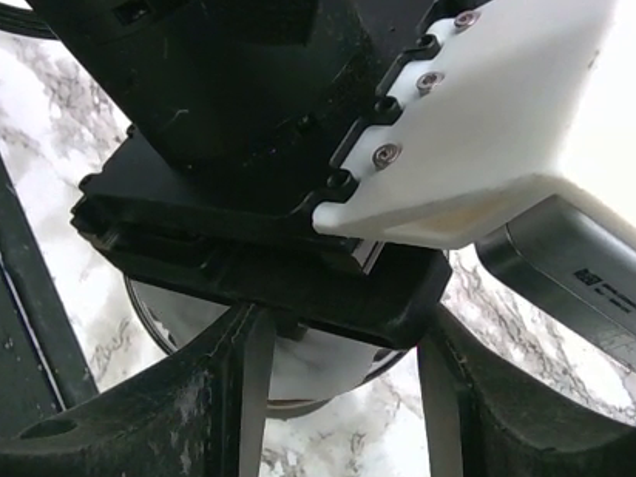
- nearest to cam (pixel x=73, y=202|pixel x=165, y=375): Pixel x=165, y=375.
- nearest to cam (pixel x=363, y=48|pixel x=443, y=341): Pixel x=443, y=341.
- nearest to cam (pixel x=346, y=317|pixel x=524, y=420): Pixel x=524, y=420.
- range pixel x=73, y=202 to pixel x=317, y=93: 13.3 inches.
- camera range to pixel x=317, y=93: 4.8 inches.
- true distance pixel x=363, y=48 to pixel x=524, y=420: 3.5 inches.
